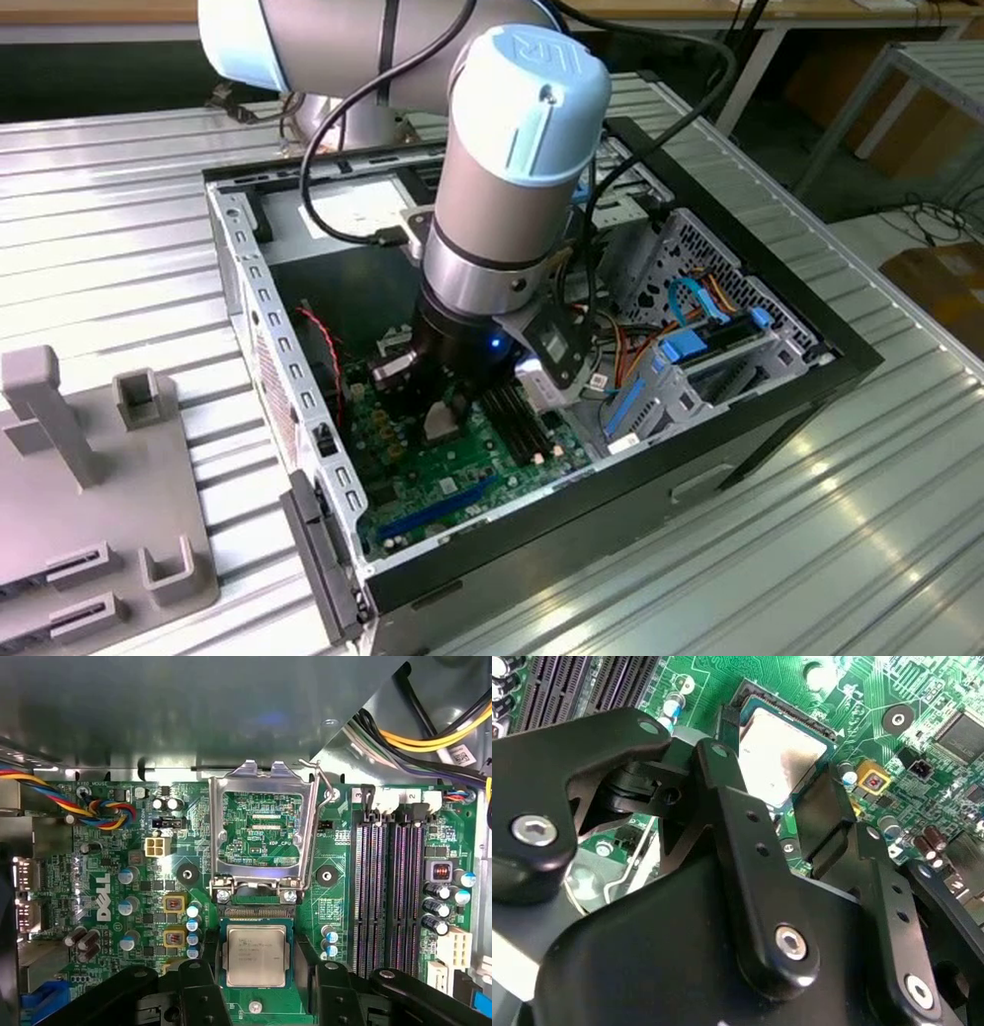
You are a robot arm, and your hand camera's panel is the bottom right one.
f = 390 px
[request] Could you work out the distance between the cpu near x=774, y=753 and the spot at pixel x=657, y=713? Tell me briefly.
[reply] It comes to 1.8 in.
[request] Say the depth of the spot at pixel x=657, y=713. Tell me briefly.
[reply] Roughly 5.8 in from the viewpoint.
[request] Is distance camera to the cpu near x=774, y=753 smaller than 3 in?
[reply] no
[request] The spot at pixel x=867, y=776 from the spot at pixel x=901, y=820, distance? Tell me briefly.
[reply] About 1.5 in, straight-line.
